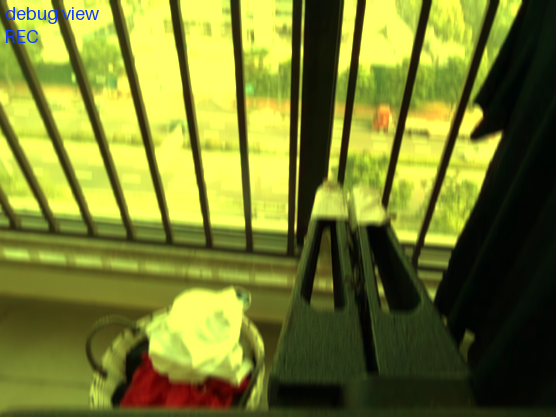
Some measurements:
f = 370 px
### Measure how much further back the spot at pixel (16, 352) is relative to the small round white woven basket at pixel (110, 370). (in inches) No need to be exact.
18 in

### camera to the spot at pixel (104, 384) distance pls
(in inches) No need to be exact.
34 in

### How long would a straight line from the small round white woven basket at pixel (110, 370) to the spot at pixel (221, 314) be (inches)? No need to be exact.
11 in

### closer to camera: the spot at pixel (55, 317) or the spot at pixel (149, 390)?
The spot at pixel (149, 390)

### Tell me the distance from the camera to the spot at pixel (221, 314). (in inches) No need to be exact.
34 in

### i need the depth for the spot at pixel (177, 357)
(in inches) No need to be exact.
31 in

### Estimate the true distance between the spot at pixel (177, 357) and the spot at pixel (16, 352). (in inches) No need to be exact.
35 in

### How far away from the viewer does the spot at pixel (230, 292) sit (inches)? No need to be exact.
36 in

